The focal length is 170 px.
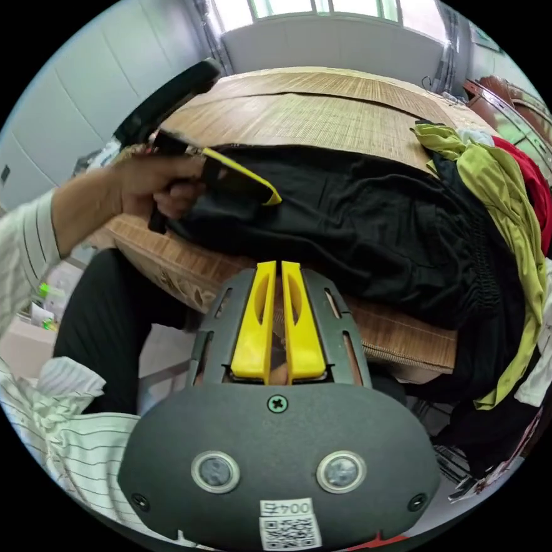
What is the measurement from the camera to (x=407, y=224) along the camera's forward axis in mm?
200

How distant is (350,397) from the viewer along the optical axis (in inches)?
1.76

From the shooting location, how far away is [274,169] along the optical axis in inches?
11.36

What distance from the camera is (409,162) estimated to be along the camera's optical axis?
0.851 ft

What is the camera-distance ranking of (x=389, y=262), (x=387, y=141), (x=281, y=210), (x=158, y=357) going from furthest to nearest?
(x=158, y=357), (x=387, y=141), (x=281, y=210), (x=389, y=262)

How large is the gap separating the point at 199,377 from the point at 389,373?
0.249 meters

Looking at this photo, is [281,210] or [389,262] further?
[281,210]

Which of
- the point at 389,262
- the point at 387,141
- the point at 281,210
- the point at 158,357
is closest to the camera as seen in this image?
the point at 389,262

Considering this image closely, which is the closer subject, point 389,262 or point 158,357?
point 389,262

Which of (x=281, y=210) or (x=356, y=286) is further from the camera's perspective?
(x=281, y=210)

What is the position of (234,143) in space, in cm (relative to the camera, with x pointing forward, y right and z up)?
(32.8, -9.8, 30.3)

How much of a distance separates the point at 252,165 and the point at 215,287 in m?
0.247

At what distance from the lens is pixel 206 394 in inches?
1.86

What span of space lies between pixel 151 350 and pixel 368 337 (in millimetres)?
1189

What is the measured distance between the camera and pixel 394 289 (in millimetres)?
161

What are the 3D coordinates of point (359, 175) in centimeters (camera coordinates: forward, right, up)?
(24.4, 14.0, 16.9)

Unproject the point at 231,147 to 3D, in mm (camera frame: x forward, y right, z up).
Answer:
(322, -102, 287)

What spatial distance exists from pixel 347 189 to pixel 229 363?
0.925ft

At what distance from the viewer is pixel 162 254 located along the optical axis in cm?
26.4

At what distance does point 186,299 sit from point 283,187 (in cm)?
26.4

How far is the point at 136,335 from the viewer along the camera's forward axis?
33.6cm

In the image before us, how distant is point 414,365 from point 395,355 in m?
0.033

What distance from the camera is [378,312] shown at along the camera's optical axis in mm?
183
